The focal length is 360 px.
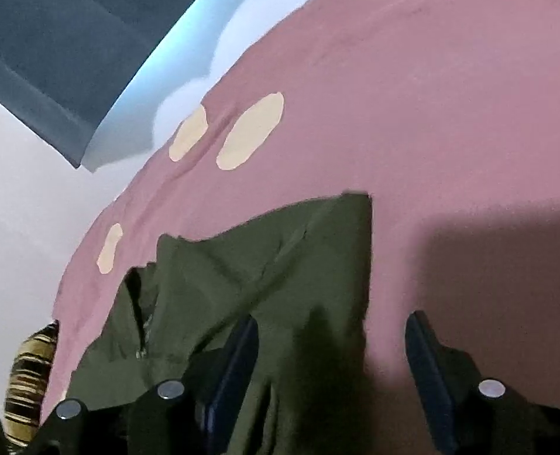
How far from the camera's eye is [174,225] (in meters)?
0.421

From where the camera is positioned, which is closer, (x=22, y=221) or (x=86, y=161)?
(x=86, y=161)

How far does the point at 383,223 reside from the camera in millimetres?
183

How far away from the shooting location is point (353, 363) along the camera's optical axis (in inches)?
5.94

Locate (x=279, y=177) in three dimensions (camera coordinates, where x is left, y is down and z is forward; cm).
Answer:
(0.1, -4.0, 29.0)

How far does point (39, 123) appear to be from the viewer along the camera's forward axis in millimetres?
753

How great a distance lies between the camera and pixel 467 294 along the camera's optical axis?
130 millimetres

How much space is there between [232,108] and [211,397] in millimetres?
413

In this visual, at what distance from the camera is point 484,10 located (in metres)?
0.196

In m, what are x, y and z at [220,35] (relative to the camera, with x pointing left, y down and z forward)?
(0.131, -0.386, 0.657)

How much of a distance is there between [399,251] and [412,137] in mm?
73

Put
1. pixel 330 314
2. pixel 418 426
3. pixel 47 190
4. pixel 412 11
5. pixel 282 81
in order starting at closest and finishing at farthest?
pixel 418 426 → pixel 330 314 → pixel 412 11 → pixel 282 81 → pixel 47 190

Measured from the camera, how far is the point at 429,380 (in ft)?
0.269

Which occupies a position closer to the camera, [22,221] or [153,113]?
[153,113]

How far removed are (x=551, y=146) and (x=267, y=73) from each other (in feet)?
1.147

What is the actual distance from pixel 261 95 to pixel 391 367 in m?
0.342

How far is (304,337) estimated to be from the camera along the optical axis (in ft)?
0.544
